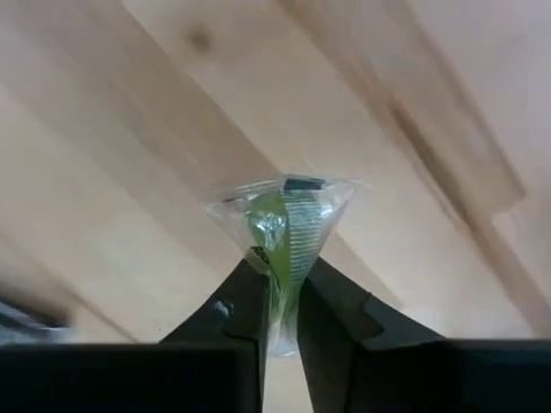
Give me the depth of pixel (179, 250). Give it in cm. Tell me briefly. Maybe 13.8 cm.
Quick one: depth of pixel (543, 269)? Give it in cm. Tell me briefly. Roughly 14.8 cm.
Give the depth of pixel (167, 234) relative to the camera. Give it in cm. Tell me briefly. It's about 13.4 cm away.
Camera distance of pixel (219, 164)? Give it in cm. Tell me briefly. 12.3 cm, roughly.
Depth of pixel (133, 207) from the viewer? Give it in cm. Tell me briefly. Somewhere near 12.9 cm.
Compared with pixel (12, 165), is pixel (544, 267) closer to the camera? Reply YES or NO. NO
